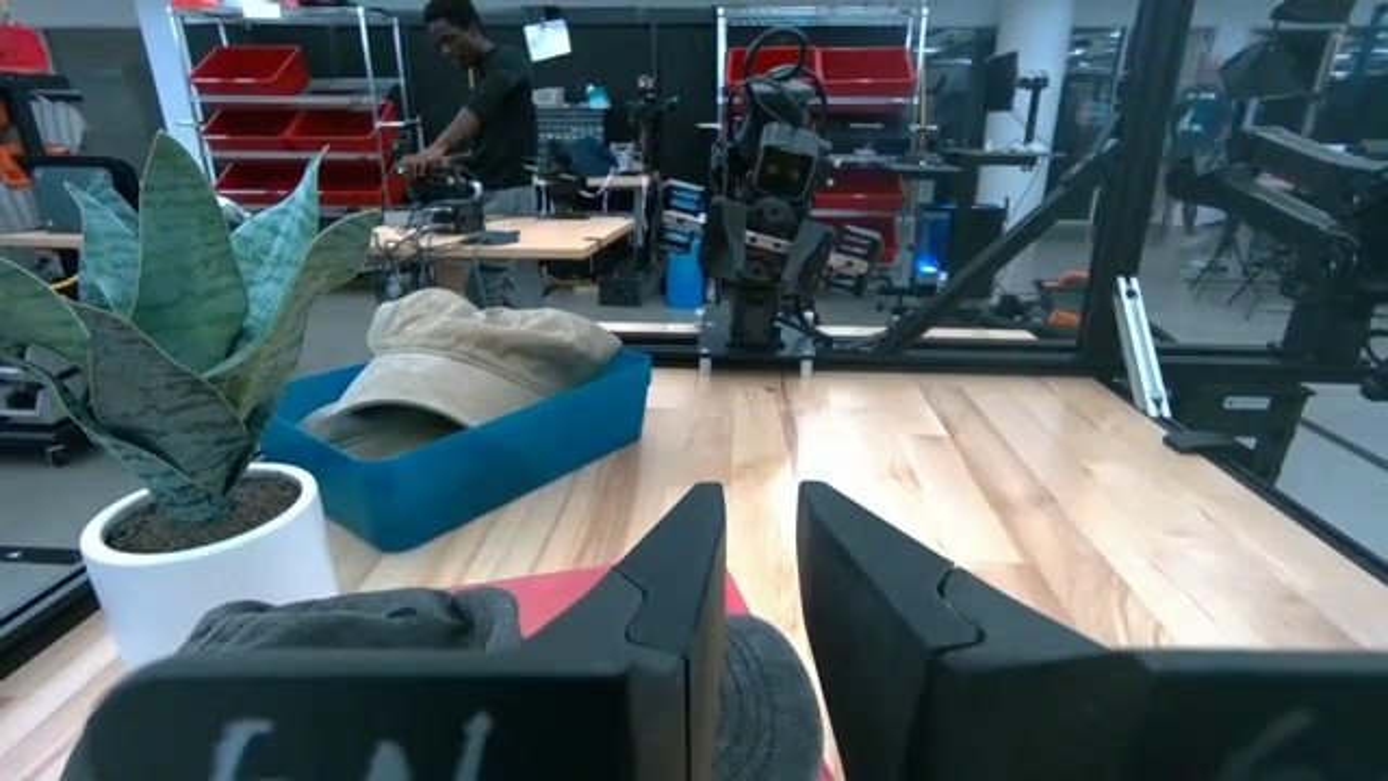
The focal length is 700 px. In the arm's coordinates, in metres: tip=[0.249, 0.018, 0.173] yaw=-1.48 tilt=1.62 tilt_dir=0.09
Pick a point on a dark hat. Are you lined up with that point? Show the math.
Dark hat: at (326, 630)
Going straight down, the gripper lands: below the image
Error right in the image ~ -0.120 m
Error up in the image ~ 0.078 m
Image right, in the arm's axes = (cos(yaw), sin(yaw)) = (cos(-1.48), sin(-1.48)) = (0.091, -0.996)
Image up, in the arm's axes = (-sin(yaw), cos(yaw)) = (0.996, 0.091)
Move = error right * image right + error up * image up = -0.120 * (0.091, -0.996) + 0.078 * (0.996, 0.091) = (0.067, 0.127) m
Target = tip + move = (0.249, 0.018) + (0.067, 0.127) = (0.316, 0.145) m
Distance to move = sqrt(0.067**2 + 0.127**2) = 0.144 m
Lined up (within 0.02 m)? 0.144 >= 0.02, so no
